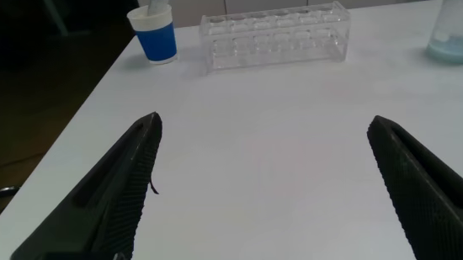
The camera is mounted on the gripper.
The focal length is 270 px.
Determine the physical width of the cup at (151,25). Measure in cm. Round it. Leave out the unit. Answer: 6
